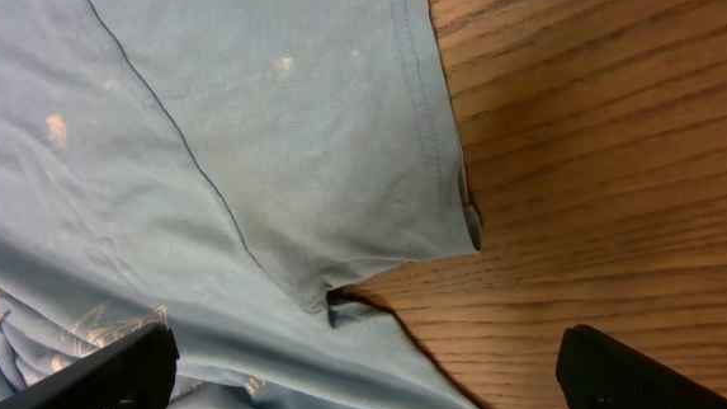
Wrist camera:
**Compute the norm of the vector from point (256,175) to point (208,310). (Unit: centimeters) Tell me briefly.**
From point (256,175) to point (208,310) it is 8.9 cm.

**which one closer to camera, point (442,144) or point (256,175)? Tell me briefly.**
Looking at point (442,144) and point (256,175), what sits nearer the lens is point (442,144).

**How much greater is the camera distance to point (112,320) than to point (716,98) in centimeters? Tell me briefly.**
The extra depth of point (112,320) over point (716,98) is 11.6 cm.

**Depth order question: does point (509,61) come after point (208,310) going away from the camera? Write 1 for yes and 0 for no.**
0

**How far away does point (231,285) sit from the point where this was shot in centimeters? Tell me briefly.**
Point (231,285) sits 22.8 cm from the camera.

**Please compute the straight-line distance between point (716,98) and point (509,61). (Unit: centimeters) Tell me briefly.**
In the real scene, point (716,98) and point (509,61) are separated by 7.3 cm, point to point.

